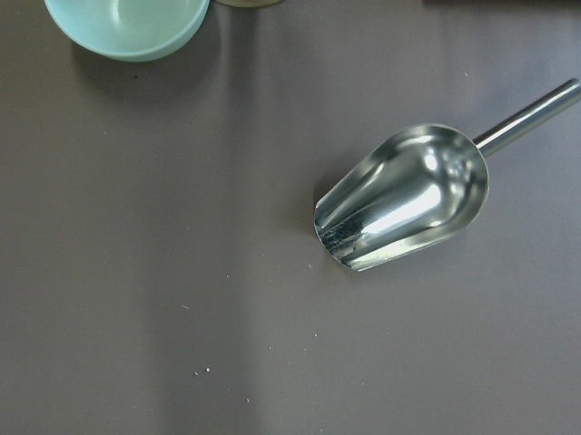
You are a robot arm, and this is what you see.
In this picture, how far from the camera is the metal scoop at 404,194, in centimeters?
About 35.4 cm.

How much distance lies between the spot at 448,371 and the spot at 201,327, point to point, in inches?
About 8.9 in.

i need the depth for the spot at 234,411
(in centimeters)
About 37.8 cm.

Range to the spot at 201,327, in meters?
About 0.379 m.

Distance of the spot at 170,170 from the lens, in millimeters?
About 380 mm.

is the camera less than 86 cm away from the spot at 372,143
Yes.

